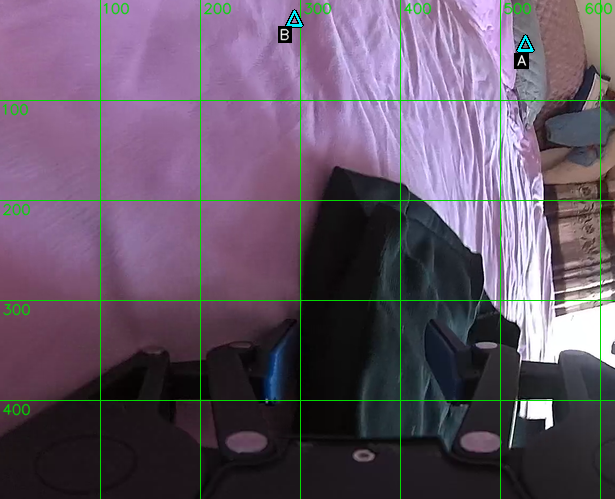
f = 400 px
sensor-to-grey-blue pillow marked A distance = 52.6 inches
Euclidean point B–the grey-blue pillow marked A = 64.9 inches
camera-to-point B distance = 7.4 inches
